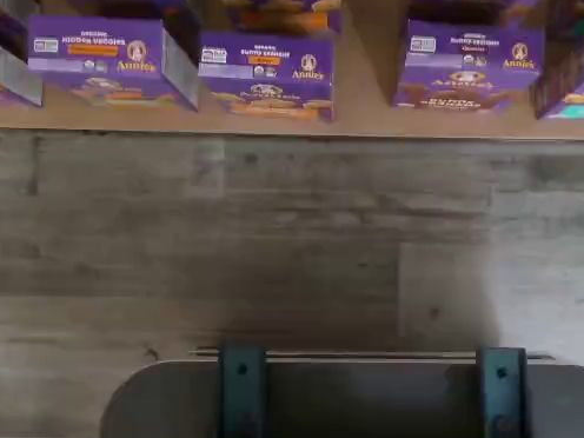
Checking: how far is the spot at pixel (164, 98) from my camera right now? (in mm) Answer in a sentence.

The spot at pixel (164, 98) has a depth from the camera of 863 mm.

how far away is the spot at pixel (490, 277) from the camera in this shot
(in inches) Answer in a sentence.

The spot at pixel (490, 277) lies at roughly 38.7 in from the camera.

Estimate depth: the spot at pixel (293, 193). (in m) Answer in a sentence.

In camera coordinates, the spot at pixel (293, 193) has a depth of 1.010 m.

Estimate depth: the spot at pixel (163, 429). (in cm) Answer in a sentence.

From where the picture was taken, the spot at pixel (163, 429) is about 67.6 cm away.

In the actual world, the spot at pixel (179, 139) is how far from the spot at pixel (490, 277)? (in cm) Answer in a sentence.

The spot at pixel (179, 139) and the spot at pixel (490, 277) sit about 48.1 cm from each other.

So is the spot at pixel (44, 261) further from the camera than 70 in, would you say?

No.

